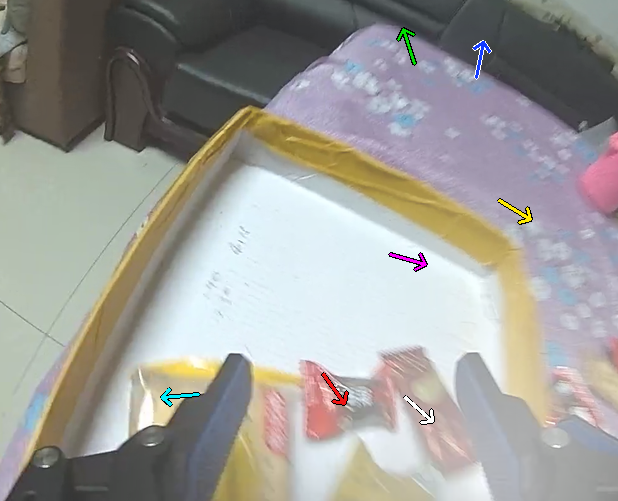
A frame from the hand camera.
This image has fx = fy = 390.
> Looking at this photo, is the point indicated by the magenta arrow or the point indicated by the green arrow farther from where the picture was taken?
The point indicated by the green arrow.
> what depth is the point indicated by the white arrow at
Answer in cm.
About 17.7 centimeters.
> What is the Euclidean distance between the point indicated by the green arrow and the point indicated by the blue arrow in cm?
About 28.6 centimeters.
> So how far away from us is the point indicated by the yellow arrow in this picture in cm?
About 30.9 centimeters.
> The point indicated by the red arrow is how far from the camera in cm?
About 17.4 centimeters.
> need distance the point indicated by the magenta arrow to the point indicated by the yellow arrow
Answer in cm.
About 13.3 centimeters.
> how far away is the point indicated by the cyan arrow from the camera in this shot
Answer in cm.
About 14.0 centimeters.
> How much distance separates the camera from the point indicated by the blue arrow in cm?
About 112.5 centimeters.
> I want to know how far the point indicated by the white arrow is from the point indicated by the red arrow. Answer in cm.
About 4.9 centimeters.
